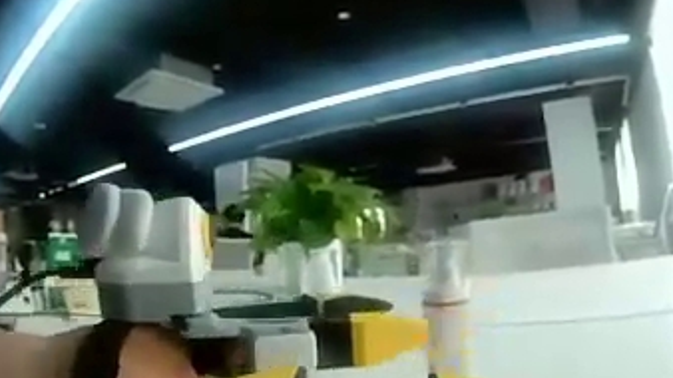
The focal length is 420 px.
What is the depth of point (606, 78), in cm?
444.8
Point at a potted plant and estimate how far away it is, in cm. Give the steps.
Location: (313, 209)
Opposite edges: (279, 260), (342, 175)
Size in the image = √((342 − 279)² + (260 − 175)²) = 106 px
True size ≈ 25.9 cm
Depth = focal length × true size / size in the image = 420 × 25.9 / 106 = 102.6 cm
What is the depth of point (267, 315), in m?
0.24
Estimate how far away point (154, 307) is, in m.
0.19
